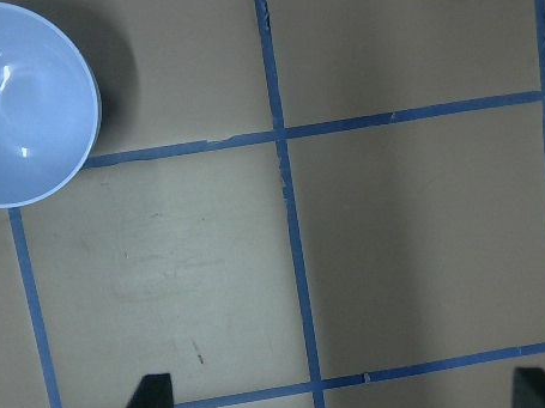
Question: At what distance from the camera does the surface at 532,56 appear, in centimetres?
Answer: 47.6

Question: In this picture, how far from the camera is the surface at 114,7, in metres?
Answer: 0.467

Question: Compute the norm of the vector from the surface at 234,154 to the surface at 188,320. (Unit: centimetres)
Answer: 15.8

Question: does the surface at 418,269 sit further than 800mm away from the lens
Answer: No

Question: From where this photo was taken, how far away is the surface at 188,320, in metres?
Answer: 0.517

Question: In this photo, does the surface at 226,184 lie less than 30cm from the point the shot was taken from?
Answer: No

